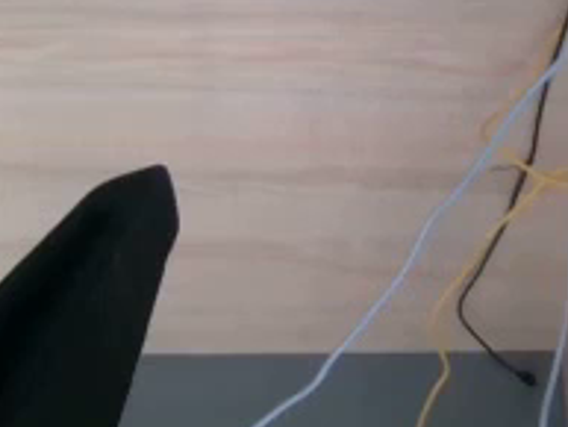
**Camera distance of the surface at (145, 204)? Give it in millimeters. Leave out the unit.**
130

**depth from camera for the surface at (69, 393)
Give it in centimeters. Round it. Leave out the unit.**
11

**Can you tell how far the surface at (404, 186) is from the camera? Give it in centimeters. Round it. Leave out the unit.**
107

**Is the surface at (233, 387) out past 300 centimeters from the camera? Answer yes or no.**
no

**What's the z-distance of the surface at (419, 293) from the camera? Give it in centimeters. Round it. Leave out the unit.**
119

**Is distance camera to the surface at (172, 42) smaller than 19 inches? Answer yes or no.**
no

